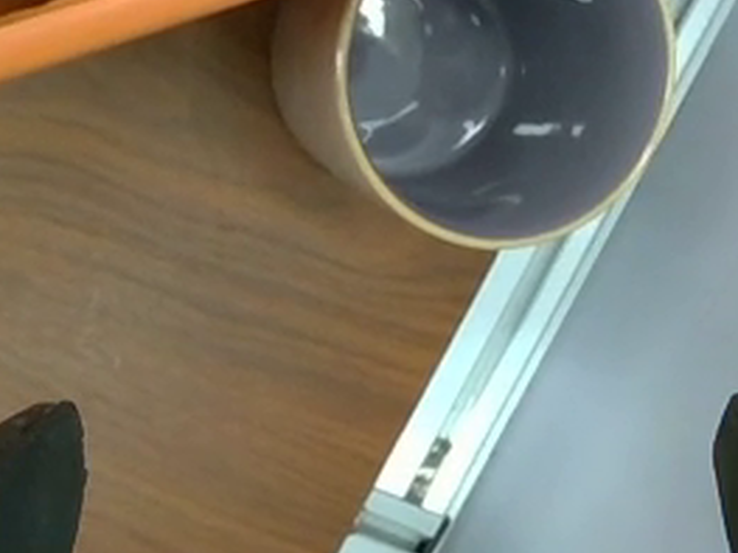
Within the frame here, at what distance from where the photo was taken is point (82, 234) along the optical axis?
0.362 meters

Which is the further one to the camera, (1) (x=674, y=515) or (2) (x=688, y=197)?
(2) (x=688, y=197)

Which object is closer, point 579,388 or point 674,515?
point 674,515

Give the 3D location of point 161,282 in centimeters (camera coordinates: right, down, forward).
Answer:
(-6.9, 0.2, 37.1)

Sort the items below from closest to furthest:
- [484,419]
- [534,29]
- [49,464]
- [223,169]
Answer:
[49,464] → [534,29] → [223,169] → [484,419]

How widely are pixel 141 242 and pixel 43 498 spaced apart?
238mm

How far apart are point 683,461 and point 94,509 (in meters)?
0.199

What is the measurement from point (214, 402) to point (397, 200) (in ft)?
0.485

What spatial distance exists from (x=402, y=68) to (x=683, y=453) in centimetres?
15.6

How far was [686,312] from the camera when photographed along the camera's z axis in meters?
0.383

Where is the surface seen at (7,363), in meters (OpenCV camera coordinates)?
(-0.119, 0.029, 0.365)

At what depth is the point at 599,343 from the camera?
16.66 inches

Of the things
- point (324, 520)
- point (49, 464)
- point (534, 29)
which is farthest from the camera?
point (324, 520)

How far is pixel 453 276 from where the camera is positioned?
1.289ft

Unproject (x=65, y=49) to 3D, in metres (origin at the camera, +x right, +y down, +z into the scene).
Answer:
(-0.051, -0.038, 0.189)

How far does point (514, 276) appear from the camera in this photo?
1.366 ft

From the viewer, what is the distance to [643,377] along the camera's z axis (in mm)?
389

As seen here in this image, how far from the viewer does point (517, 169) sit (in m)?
0.324

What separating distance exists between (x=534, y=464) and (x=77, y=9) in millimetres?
289

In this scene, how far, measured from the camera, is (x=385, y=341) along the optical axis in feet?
1.288

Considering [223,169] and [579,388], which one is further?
[579,388]

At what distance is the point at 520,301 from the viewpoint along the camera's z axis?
16.62 inches

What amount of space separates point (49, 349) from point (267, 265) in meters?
0.077
